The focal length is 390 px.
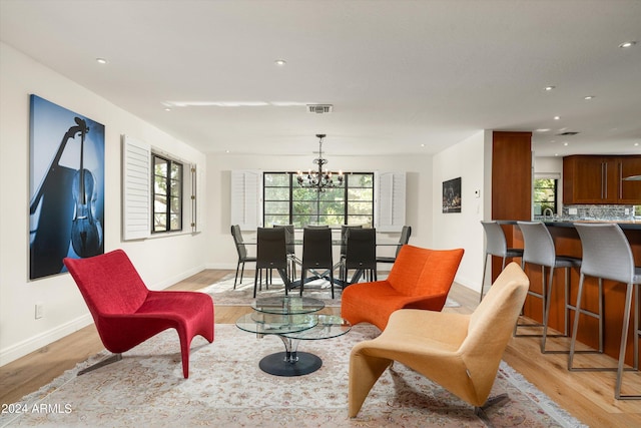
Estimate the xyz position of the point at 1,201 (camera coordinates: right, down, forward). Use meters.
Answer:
(-2.33, -0.09, 2.87)

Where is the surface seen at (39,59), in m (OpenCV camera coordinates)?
(-2.28, -1.25, 3.18)

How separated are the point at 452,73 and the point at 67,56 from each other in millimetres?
3178

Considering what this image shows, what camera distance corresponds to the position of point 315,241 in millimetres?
5117

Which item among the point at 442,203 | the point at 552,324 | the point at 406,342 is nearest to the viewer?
the point at 406,342

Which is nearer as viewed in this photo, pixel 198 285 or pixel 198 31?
pixel 198 31

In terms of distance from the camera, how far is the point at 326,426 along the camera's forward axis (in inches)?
80.1

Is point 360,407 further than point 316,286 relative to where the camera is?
No

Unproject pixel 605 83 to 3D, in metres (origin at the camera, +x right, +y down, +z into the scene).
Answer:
(2.65, -1.21, 3.64)

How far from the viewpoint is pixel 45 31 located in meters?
2.69

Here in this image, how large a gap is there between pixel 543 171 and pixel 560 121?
3.37m

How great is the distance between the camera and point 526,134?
5723 millimetres

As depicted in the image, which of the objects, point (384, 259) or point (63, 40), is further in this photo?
point (384, 259)

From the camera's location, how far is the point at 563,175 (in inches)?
320

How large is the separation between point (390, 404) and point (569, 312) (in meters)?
2.26

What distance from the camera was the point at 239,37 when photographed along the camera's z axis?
109 inches

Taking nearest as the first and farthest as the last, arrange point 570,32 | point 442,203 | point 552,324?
1. point 570,32
2. point 552,324
3. point 442,203

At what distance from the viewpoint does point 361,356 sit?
206 cm

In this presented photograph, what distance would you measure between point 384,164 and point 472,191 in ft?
7.71

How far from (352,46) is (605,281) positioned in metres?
2.67

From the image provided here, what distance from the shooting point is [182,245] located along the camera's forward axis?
21.8ft

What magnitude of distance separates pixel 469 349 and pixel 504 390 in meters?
0.89

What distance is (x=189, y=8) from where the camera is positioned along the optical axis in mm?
2377
